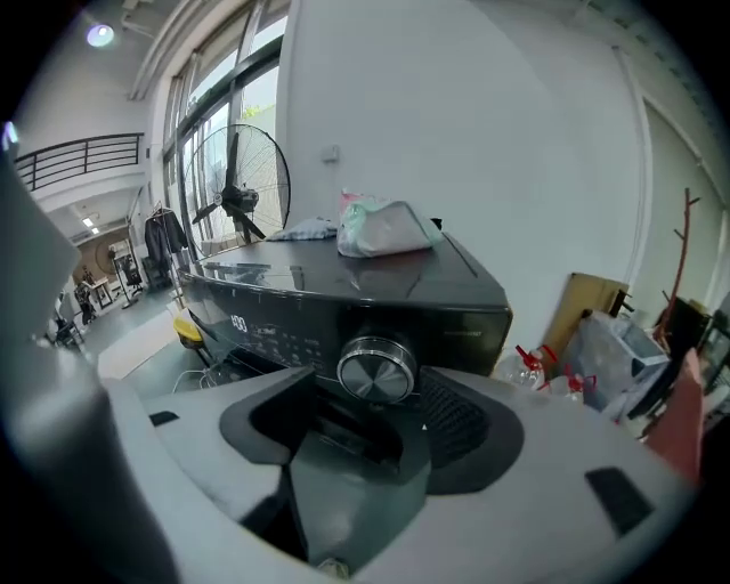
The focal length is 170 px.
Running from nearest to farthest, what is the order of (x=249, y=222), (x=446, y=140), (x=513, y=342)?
(x=446, y=140) < (x=249, y=222) < (x=513, y=342)

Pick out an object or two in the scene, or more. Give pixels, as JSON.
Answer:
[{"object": "dial", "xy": [376, 367]}]

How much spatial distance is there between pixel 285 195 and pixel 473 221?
1272 mm

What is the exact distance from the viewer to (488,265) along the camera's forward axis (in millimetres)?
972

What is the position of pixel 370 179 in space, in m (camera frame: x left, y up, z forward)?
(-0.024, 0.680, 0.978)

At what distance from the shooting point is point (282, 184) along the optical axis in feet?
3.538

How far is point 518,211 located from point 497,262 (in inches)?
13.43

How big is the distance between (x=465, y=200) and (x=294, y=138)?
1251mm

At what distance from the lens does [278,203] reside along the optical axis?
3.880 ft

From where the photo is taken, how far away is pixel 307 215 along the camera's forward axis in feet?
3.951

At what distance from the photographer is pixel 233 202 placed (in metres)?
0.880

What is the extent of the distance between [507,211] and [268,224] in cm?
166.9

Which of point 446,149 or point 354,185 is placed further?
point 354,185

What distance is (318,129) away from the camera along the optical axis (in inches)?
35.70

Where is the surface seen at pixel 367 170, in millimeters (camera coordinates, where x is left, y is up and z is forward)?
(-10, 733, 956)

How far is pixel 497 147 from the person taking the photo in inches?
25.99

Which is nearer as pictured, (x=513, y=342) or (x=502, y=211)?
(x=502, y=211)

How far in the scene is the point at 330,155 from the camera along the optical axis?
0.971 m
